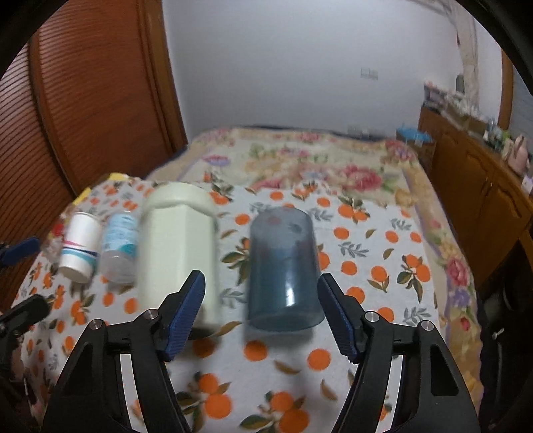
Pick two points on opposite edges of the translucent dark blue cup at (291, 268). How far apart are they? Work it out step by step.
Real size: about 5.3 cm
Opposite edges: (250, 273), (318, 265)
Size in the image = sqrt((318 - 250)^2 + (273 - 265)^2) = 68 px
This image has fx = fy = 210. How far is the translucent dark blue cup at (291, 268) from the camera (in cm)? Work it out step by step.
Depth = focal length * real size / size in the image = 210 * 5.3 / 68 = 16.4 cm
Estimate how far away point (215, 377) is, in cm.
13.6
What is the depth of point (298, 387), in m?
0.13
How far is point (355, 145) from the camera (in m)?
1.03
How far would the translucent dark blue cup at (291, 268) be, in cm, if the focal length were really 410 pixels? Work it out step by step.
Depth = focal length * real size / size in the image = 410 * 5.3 / 68 = 32.0 cm
